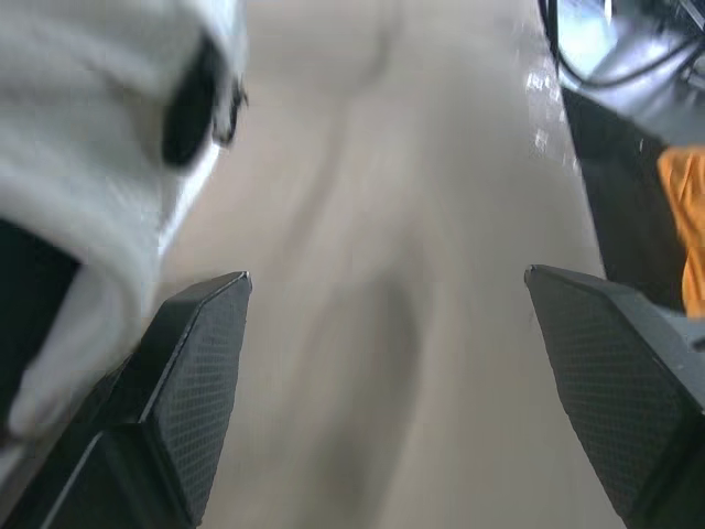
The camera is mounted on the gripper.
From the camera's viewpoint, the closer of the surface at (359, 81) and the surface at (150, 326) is the surface at (150, 326).
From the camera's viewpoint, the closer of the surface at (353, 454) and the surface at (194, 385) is the surface at (194, 385).
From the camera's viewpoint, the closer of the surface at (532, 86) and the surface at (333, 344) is the surface at (333, 344).
